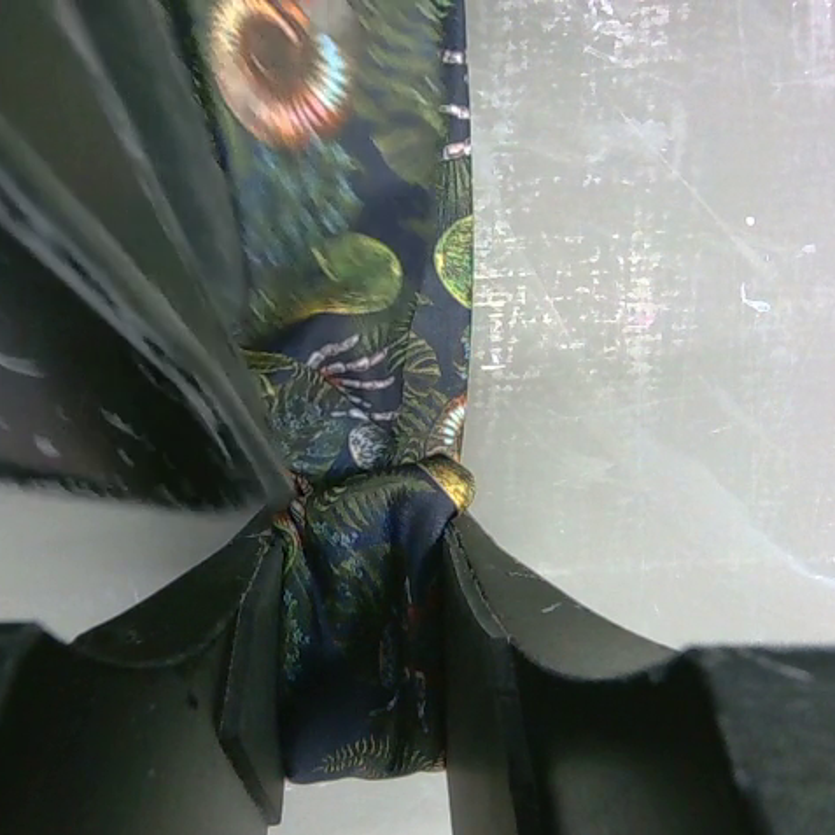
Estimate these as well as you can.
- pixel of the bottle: not in frame
- estimated depth of the dark paisley fabric at x=356, y=683: 12.1 cm
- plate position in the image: no plate in this image
